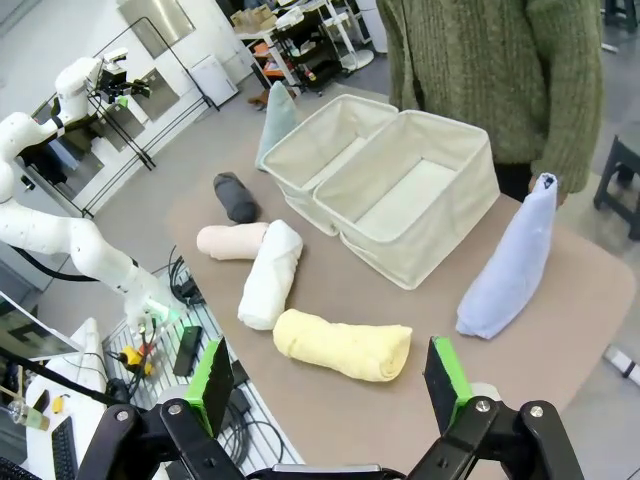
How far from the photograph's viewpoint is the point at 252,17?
8.758 ft

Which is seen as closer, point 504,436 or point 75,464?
point 504,436

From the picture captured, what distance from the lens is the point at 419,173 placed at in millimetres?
765

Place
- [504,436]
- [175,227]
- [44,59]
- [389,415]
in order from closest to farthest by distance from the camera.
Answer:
[504,436] → [389,415] → [175,227] → [44,59]

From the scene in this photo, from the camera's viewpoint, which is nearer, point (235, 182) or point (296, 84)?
point (235, 182)

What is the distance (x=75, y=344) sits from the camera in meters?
0.879

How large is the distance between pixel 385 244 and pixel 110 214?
407.5 cm

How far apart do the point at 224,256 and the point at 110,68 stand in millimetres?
656

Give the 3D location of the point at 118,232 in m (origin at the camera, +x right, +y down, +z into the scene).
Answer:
(-2.064, -0.171, 3.322)

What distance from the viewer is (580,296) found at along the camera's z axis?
18.63 inches

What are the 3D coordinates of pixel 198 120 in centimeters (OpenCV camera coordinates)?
(-148.0, -156.1, 405.6)

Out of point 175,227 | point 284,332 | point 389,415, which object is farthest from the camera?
point 175,227

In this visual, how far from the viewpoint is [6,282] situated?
136.49 inches

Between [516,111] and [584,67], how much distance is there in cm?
18.2

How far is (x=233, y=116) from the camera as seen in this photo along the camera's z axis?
3633 mm

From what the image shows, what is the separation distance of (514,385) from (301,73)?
10.699 feet

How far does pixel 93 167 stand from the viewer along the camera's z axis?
3.678m

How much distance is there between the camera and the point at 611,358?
103.6 centimetres

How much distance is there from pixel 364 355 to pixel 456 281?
0.704 feet

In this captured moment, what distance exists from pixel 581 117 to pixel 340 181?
453 mm

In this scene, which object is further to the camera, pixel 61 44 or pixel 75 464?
pixel 61 44

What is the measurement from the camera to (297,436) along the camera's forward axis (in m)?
0.550

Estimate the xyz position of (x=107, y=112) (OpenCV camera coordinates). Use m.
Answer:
(-2.446, -1.570, 3.469)
